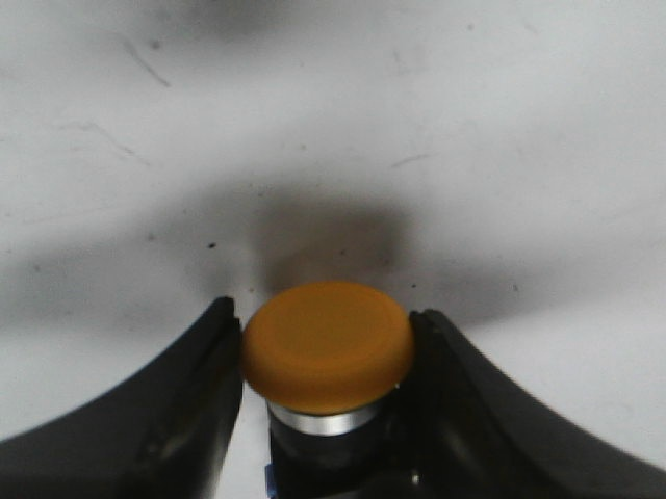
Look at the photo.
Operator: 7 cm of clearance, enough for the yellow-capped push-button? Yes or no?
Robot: Yes
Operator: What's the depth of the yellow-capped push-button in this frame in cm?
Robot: That's 10.5 cm.
